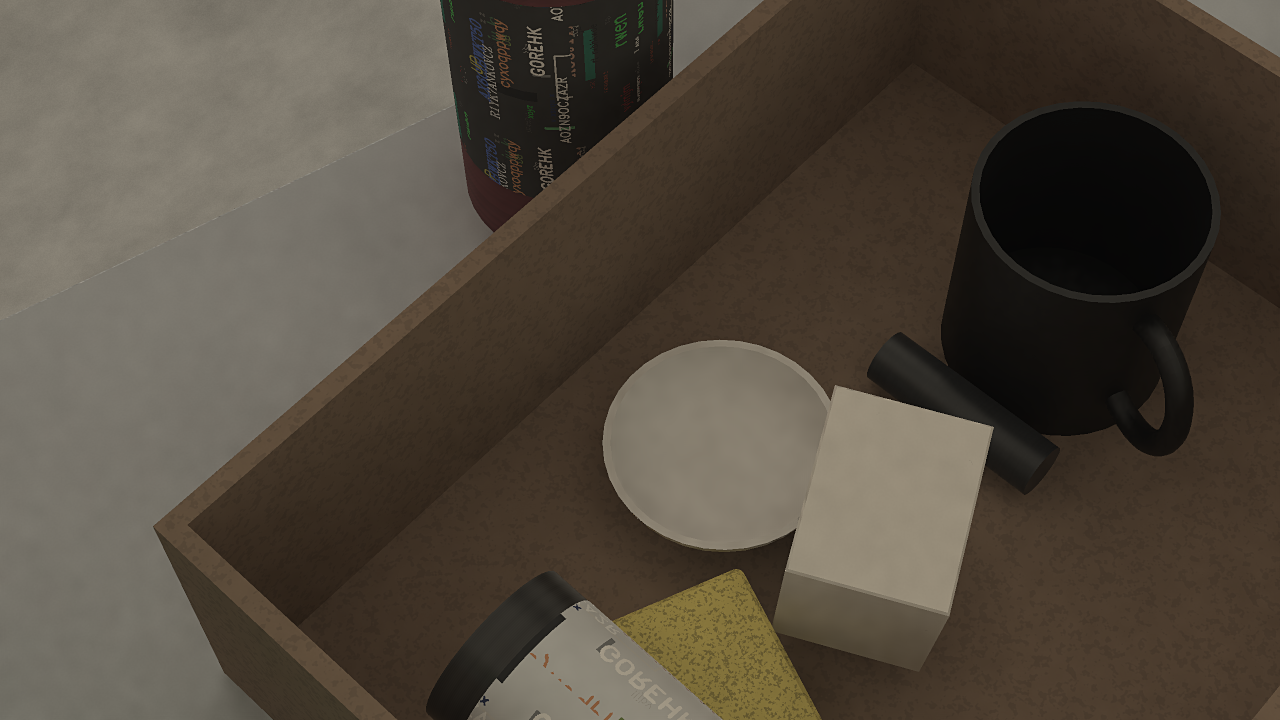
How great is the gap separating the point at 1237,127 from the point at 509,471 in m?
0.31

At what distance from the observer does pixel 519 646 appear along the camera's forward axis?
63.2cm

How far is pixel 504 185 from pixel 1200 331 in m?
0.28

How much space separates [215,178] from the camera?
4.273 feet

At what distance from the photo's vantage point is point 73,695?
740mm

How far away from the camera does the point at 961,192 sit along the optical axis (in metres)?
0.85

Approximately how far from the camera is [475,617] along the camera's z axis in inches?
29.56

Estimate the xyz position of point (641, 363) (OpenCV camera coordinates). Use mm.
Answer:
(1, 1, 807)

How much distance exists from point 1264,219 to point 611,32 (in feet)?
0.88

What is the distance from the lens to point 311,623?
750mm

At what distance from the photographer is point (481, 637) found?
633mm

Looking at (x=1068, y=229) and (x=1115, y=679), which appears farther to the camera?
(x=1068, y=229)

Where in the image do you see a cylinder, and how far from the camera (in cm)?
(963,399), 77.1 cm

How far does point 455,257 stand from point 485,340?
0.12 meters

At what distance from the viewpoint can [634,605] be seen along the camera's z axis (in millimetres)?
753

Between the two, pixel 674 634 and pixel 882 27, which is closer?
pixel 674 634

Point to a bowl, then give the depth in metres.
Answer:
[716,444], 0.783 metres

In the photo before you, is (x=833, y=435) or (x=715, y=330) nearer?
(x=833, y=435)

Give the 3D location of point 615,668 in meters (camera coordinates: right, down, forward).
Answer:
(-0.008, 0.097, 0.634)
